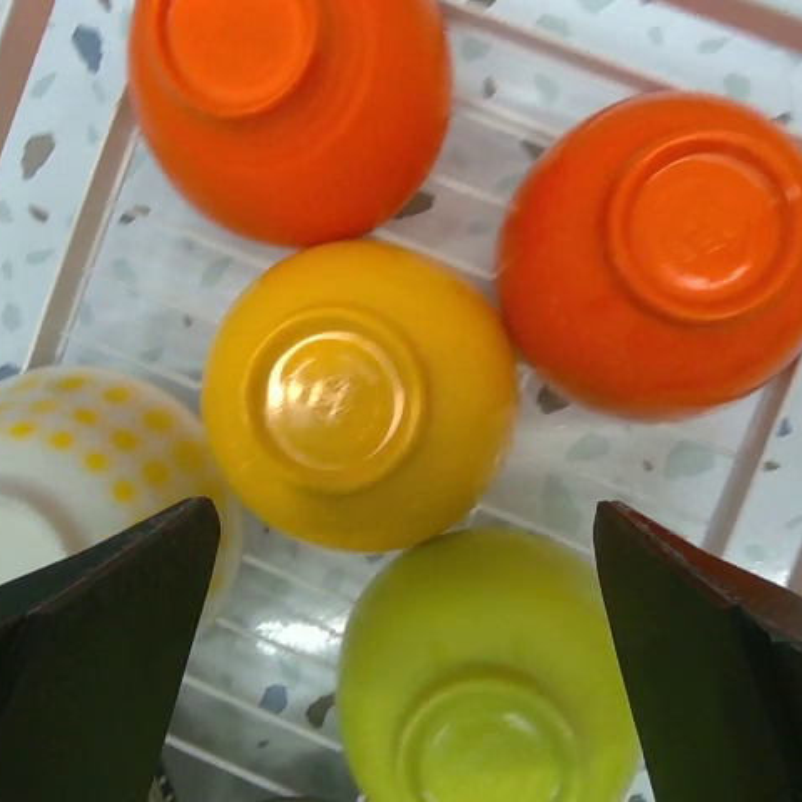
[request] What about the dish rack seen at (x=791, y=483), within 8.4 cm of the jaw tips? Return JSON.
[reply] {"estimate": false}
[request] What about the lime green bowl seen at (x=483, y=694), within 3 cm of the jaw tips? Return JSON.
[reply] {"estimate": false}
